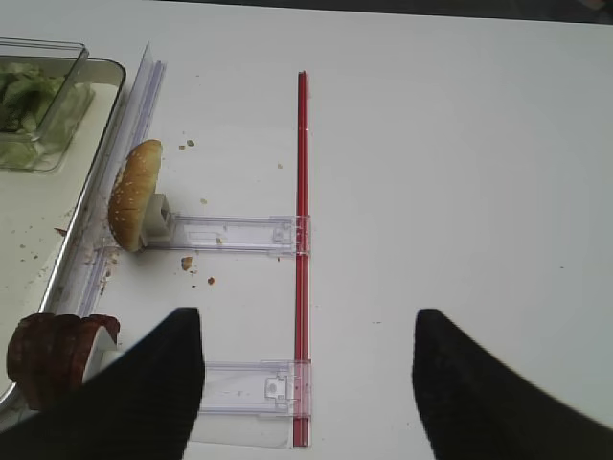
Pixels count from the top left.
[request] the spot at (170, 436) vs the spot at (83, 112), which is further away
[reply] the spot at (83, 112)
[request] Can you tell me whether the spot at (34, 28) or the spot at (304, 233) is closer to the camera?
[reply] the spot at (304, 233)
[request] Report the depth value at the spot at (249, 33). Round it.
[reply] 59 centimeters
